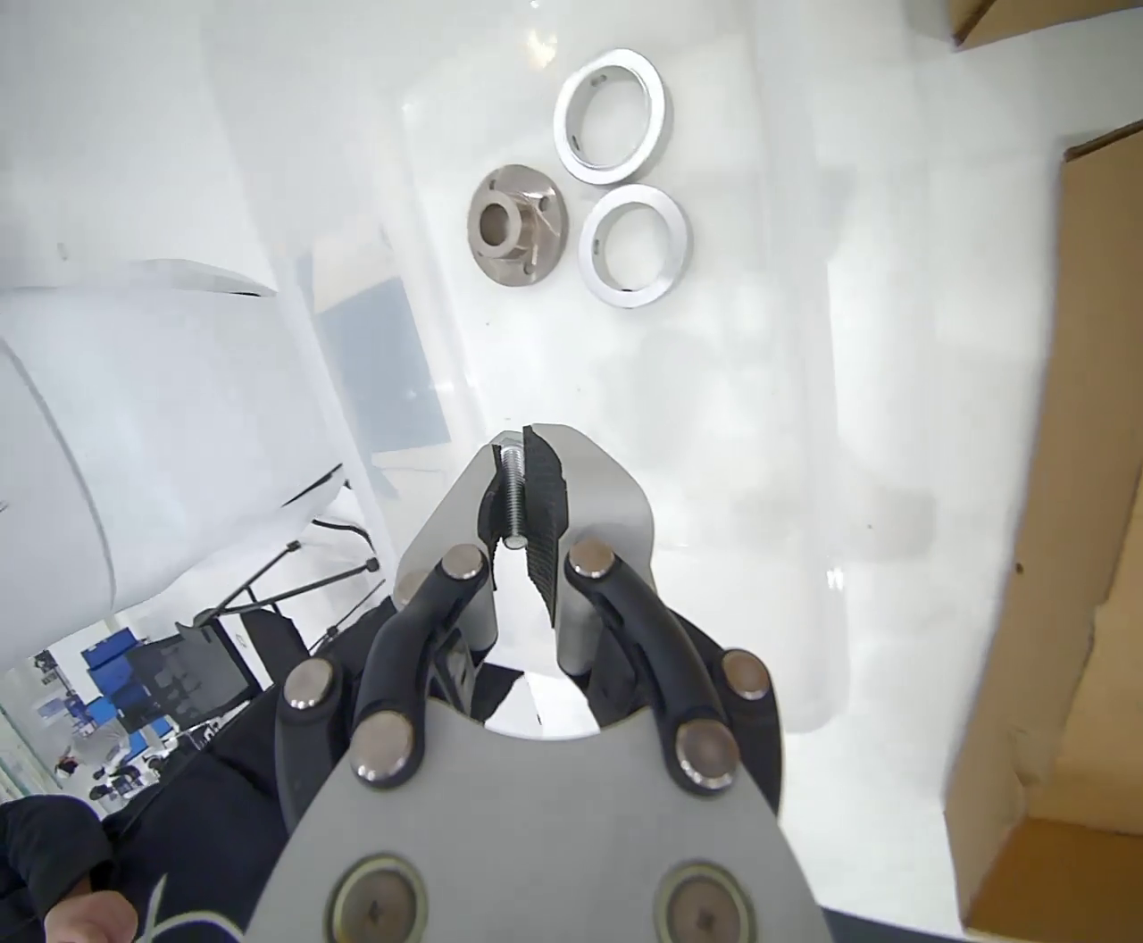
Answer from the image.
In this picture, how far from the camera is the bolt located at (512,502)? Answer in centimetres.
12.4
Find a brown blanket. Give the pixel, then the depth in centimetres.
no brown blanket in this image
